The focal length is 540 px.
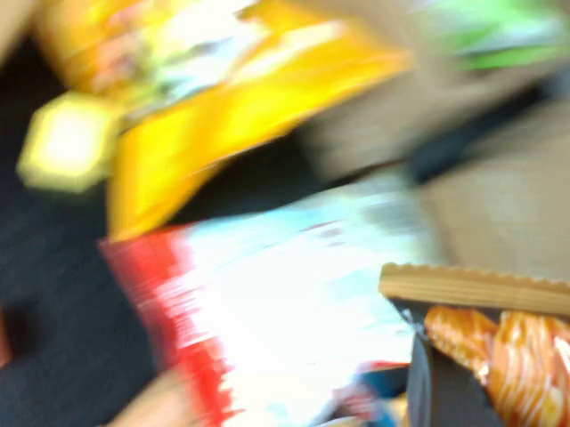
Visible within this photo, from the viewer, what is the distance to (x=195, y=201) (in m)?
0.352

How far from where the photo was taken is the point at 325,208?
1.137 feet

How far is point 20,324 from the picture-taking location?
0.345 meters

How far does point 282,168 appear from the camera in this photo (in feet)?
1.207

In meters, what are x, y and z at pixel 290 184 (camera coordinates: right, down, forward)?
(0.005, -0.028, 0.365)

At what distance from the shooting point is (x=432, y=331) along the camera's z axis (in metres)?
0.106

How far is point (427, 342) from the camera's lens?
106 millimetres

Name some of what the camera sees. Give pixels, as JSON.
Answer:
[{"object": "orange packet", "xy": [508, 348]}]

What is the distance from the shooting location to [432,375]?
0.307ft

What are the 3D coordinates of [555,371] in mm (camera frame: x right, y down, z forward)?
(47, 25, 94)

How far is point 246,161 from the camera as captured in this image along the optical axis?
366 millimetres
